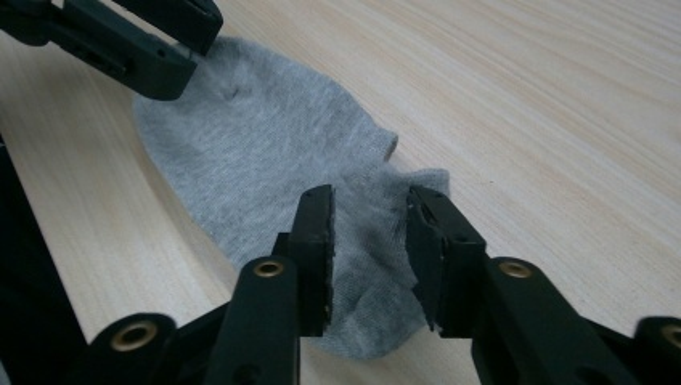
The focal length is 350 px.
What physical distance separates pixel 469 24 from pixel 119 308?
0.221 metres

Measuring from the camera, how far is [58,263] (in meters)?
0.145

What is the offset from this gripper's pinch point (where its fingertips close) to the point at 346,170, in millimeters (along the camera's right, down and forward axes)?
(-6, -15, 24)

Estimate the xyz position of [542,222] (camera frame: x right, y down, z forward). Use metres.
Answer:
(0.082, 0.012, 0.140)

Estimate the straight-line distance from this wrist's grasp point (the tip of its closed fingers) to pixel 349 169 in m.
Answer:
0.029

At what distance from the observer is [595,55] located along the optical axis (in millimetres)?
181

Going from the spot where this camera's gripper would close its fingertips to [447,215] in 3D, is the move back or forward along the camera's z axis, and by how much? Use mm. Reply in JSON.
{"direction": "back", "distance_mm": 32}

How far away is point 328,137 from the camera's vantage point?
0.495ft

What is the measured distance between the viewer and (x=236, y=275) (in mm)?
132

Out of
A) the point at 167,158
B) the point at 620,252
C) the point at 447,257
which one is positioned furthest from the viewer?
the point at 167,158

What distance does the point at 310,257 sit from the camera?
0.071m

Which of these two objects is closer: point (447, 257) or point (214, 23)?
point (447, 257)

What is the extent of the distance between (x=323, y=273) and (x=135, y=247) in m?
0.112

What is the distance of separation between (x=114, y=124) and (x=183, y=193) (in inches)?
2.75

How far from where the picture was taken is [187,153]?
0.527ft

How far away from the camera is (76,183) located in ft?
0.536

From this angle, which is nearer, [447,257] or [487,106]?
[447,257]

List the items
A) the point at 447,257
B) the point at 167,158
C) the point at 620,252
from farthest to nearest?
the point at 167,158, the point at 620,252, the point at 447,257

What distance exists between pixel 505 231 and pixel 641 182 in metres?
0.064

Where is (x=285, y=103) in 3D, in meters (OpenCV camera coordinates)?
(-0.025, -0.041, 0.161)

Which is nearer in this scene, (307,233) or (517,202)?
(307,233)

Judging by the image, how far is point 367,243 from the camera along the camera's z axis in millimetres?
111

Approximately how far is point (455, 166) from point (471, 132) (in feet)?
0.068

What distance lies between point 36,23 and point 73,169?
0.247 feet

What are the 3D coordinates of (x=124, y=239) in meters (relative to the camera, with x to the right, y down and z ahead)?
(-0.092, 0.020, 0.148)

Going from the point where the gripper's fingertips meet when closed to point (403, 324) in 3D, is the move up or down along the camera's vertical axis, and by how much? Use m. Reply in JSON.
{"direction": "down", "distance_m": 0.033}

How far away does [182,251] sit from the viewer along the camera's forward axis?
14.4 cm
